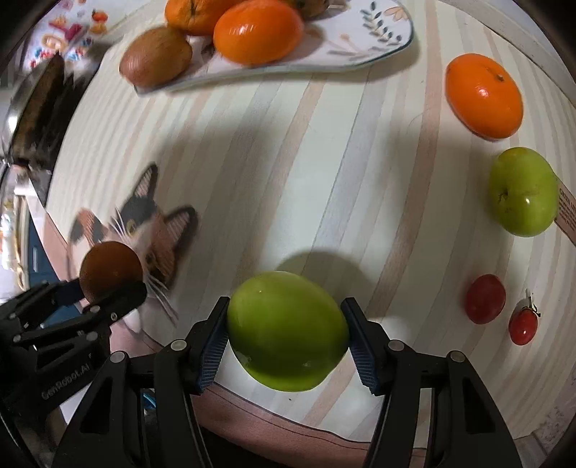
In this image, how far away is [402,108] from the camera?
114 mm

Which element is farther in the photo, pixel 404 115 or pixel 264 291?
pixel 404 115

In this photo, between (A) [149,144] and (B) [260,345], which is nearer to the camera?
(B) [260,345]

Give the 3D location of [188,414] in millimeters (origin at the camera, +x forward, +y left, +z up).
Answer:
(43, 27, -46)

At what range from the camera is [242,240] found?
0.141 m

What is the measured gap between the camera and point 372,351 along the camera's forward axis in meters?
0.070

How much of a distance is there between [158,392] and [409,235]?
139 millimetres

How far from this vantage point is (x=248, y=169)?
14.0 centimetres

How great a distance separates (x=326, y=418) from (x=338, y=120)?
0.684 ft

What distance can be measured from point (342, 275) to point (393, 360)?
6.6 cm

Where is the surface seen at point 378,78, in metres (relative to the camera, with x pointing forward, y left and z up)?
(0.117, -0.066, 0.120)

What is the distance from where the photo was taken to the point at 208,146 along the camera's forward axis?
148 mm

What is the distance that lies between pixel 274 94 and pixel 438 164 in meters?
0.122

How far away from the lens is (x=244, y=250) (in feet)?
0.462

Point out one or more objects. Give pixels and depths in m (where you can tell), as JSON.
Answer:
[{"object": "green apple", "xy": [288, 329], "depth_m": 0.080}, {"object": "white leaf-patterned plate", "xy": [364, 43]}]

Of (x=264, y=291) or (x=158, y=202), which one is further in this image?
(x=158, y=202)

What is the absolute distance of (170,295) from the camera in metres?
0.156

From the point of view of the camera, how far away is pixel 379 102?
0.118 meters
